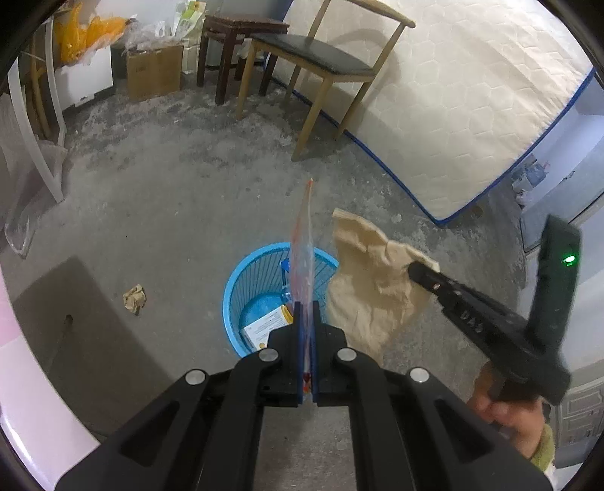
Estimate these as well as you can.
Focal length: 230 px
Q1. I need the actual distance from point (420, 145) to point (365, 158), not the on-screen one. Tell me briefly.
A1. It's about 0.286 m.

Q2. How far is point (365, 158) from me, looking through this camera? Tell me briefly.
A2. Close to 1.048 m.

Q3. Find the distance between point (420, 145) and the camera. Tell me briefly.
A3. Depth: 0.857 m.

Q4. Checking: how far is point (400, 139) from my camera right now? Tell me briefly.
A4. About 0.907 m.

